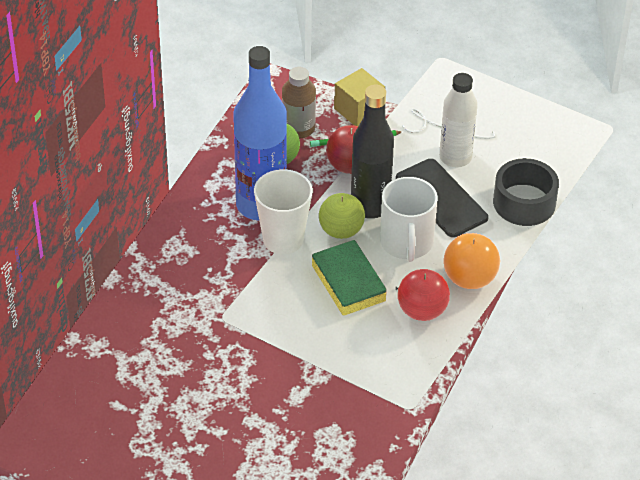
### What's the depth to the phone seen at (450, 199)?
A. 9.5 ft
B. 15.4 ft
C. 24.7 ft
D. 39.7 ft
A.

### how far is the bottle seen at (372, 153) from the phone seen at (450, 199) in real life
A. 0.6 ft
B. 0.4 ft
A.

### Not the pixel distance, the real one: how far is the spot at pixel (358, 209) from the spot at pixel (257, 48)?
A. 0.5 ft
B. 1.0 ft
B.

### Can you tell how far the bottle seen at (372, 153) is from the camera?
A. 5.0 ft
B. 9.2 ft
B.

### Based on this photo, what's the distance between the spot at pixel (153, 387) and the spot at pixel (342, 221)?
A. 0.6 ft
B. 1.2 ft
B.

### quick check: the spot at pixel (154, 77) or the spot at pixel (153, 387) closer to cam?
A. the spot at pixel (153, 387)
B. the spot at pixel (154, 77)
A.

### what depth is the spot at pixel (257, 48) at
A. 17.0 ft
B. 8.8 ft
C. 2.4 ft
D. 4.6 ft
B.

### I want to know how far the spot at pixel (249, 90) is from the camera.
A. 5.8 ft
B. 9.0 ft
B.

